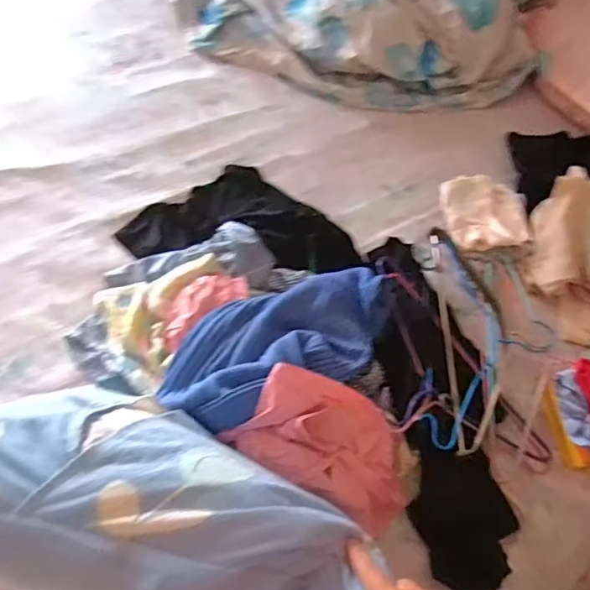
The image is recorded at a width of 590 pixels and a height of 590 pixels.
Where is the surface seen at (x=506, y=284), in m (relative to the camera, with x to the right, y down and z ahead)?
(0.392, -0.020, 1.015)

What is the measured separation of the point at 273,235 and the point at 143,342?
29.9cm

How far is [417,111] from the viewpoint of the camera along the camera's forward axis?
1.247 metres

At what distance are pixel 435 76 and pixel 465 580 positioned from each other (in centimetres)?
99.2

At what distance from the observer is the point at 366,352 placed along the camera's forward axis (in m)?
0.867

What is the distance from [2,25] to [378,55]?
850mm

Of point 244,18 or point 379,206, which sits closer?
point 379,206

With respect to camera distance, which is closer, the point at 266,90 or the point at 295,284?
the point at 295,284

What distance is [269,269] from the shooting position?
0.957 m

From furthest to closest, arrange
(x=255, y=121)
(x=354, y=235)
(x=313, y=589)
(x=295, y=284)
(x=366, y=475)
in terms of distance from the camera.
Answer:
(x=255, y=121) → (x=354, y=235) → (x=295, y=284) → (x=366, y=475) → (x=313, y=589)

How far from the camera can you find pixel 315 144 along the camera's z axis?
1183 millimetres

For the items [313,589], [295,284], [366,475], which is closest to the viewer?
[313,589]

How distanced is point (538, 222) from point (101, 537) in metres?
0.873

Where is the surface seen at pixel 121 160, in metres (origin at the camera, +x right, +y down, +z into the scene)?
(-0.354, -0.274, 1.188)

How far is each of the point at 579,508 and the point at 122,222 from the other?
924mm

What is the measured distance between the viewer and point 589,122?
1.147 metres

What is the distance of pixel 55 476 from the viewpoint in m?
0.530

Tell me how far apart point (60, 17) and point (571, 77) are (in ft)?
3.960

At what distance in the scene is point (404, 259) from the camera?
3.300ft

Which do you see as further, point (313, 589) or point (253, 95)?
point (253, 95)

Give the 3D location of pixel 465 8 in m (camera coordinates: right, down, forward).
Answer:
(0.362, -0.605, 1.189)

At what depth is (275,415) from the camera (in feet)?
2.441

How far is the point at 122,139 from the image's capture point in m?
1.200
